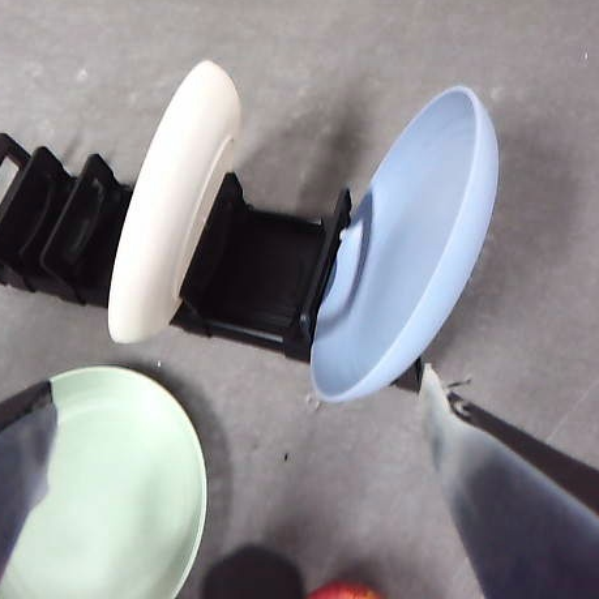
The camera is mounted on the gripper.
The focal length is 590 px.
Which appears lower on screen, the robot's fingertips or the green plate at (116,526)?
In the frame, the green plate at (116,526) appears lower than the robot's fingertips.

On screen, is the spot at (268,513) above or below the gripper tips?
In the picture, the spot at (268,513) is below the gripper tips.

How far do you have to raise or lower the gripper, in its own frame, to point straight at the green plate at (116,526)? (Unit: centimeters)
Go 24.8 centimeters down.

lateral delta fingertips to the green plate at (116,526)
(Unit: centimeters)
Estimate: 9.2 centimeters left.

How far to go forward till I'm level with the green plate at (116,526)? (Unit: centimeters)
That'd be 22.2 centimeters.

